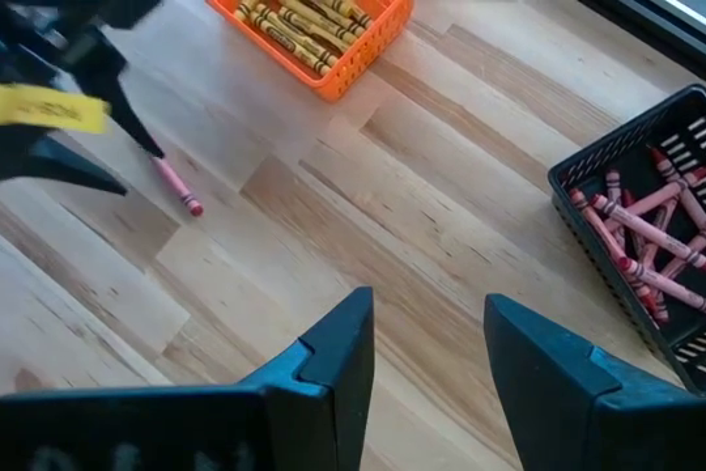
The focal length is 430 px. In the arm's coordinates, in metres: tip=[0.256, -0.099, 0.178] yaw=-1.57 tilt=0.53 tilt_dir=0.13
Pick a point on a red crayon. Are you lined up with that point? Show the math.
Red crayon: pixel (670, 174)
Going straight down, the gripper lands at: (436, 309)
Error right in the image ≈ 0.163 m
Error up in the image ≈ 0.092 m
Image right, in the arm's axes = (cos(yaw), sin(yaw)) = (cos(-1.57), sin(-1.57)) = (0.001, -1.000)
Image up, in the arm's axes = (-sin(yaw), cos(yaw)) = (1.000, 0.001)
Move = error right · image right + error up · image up = 0.163 · (0.001, -1.000) + 0.092 · (1.000, 0.001) = (0.092, -0.163) m
Target = tip + move = (0.256, -0.099) + (0.092, -0.163) = (0.348, -0.262) m
Length of the move = √(0.092² + (-0.163)²) = 0.187 m
Lined up (within 0.02 m)? 0.187 ≥ 0.02, so no
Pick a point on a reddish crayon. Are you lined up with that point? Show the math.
Reddish crayon: pixel (693, 257)
Going straight down, the gripper lands at: (436, 309)
Error right in the image ≈ 0.164 m
Error up in the image ≈ 0.032 m
Image right, in the arm's axes = (cos(yaw), sin(yaw)) = (cos(-1.57), sin(-1.57)) = (0.001, -1.000)
Image up, in the arm's axes = (-sin(yaw), cos(yaw)) = (1.000, 0.001)
Move = error right · image right + error up · image up = 0.164 · (0.001, -1.000) + 0.032 · (1.000, 0.001) = (0.032, -0.164) m
Target = tip + move = (0.256, -0.099) + (0.032, -0.164) = (0.288, -0.263) m
Length of the move = √(0.032² + (-0.164)²) = 0.167 m
Lined up (within 0.02 m)? 0.167 ≥ 0.02, so no
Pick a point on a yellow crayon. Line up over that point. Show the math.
Yellow crayon: pixel (277, 21)
Going straight down, the gripper lands at: (436, 309)
Error right in the image ≈ -0.118 m
Error up in the image ≈ 0.215 m
Image right, in the arm's axes = (cos(yaw), sin(yaw)) = (cos(-1.57), sin(-1.57)) = (0.001, -1.000)
Image up, in the arm's axes = (-sin(yaw), cos(yaw)) = (1.000, 0.001)
Move = error right · image right + error up · image up = -0.118 · (0.001, -1.000) + 0.215 · (1.000, 0.001) = (0.215, 0.118) m
Target = tip + move = (0.256, -0.099) + (0.215, 0.118) = (0.471, 0.019) m
Length of the move = √(0.215² + 0.118²) = 0.245 m
Already lined up (within 0.02 m)? 0.245 ≥ 0.02, so no
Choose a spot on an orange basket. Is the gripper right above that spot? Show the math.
Orange basket: pixel (337, 83)
Going straight down, the gripper lands at: (436, 309)
Error right in the image ≈ -0.065 m
Error up in the image ≈ 0.150 m
Image right, in the arm's axes = (cos(yaw), sin(yaw)) = (cos(-1.57), sin(-1.57)) = (0.001, -1.000)
Image up, in the arm's axes = (-sin(yaw), cos(yaw)) = (1.000, 0.001)
Move = error right · image right + error up · image up = -0.065 · (0.001, -1.000) + 0.150 · (1.000, 0.001) = (0.150, 0.065) m
Target = tip + move = (0.256, -0.099) + (0.150, 0.065) = (0.406, -0.034) m
Length of the move = √(0.150² + 0.065²) = 0.163 m
Lined up (within 0.02 m)? 0.163 ≥ 0.02, so no
